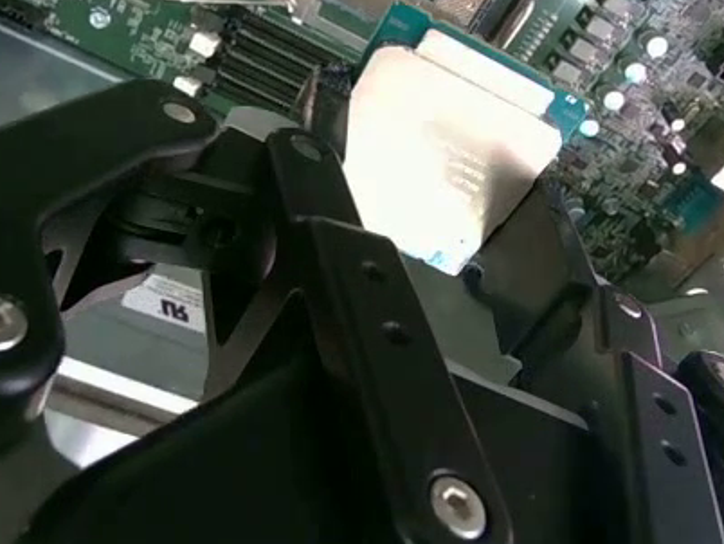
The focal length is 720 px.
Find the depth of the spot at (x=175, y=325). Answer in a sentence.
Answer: Along the camera's viewing axis, the spot at (x=175, y=325) is 20.9 cm out.
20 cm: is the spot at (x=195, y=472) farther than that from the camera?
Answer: no
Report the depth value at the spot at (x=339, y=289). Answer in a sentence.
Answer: The camera is separated from the spot at (x=339, y=289) by 8.4 cm.
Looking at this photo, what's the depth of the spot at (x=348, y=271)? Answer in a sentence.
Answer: The spot at (x=348, y=271) sits 8.8 cm from the camera.
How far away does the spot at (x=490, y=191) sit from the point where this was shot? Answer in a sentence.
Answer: The range from the camera to the spot at (x=490, y=191) is 15.5 cm.
